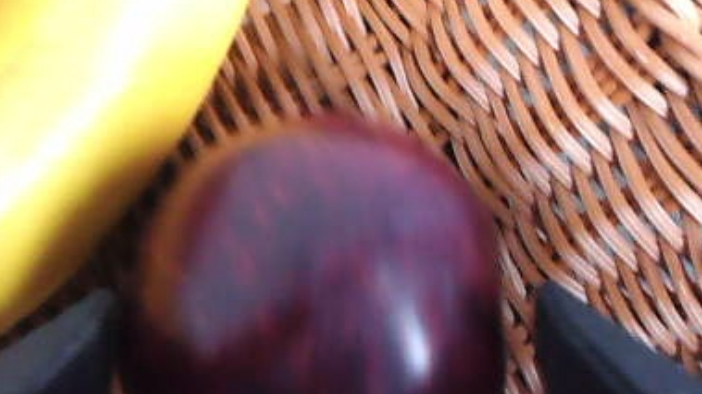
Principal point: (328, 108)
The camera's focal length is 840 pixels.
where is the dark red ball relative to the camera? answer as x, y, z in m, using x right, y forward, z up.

-0.002, 0.108, -0.031

